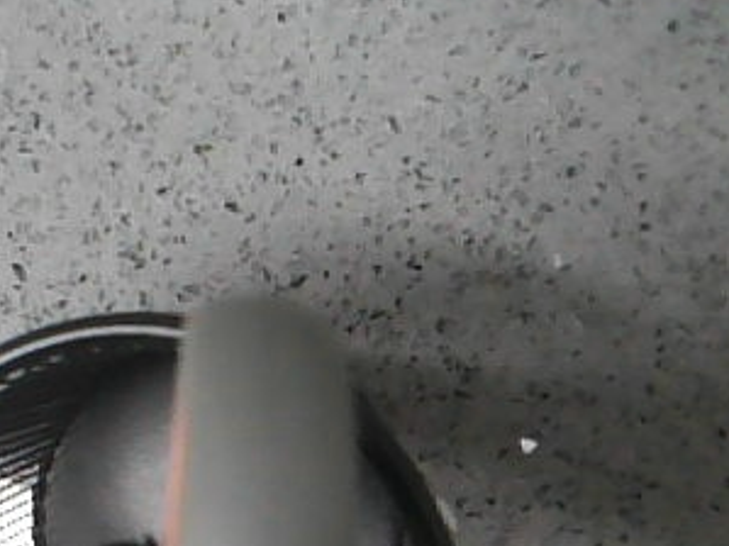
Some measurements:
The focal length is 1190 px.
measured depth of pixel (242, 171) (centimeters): 25.2
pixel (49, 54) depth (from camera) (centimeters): 25.3
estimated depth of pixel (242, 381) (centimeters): 8.0
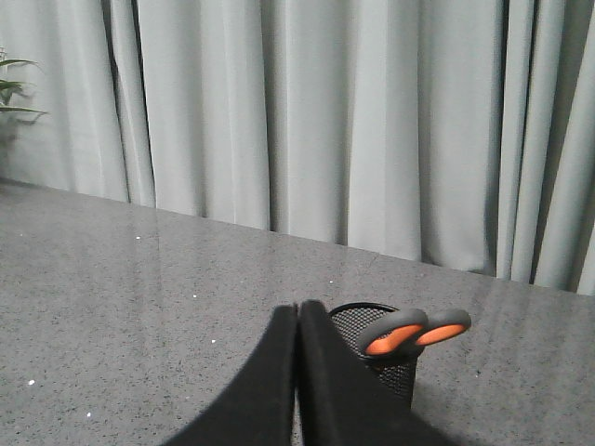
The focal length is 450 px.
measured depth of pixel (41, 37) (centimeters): 94.5
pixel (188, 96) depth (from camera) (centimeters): 85.3
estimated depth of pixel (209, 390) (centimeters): 45.4
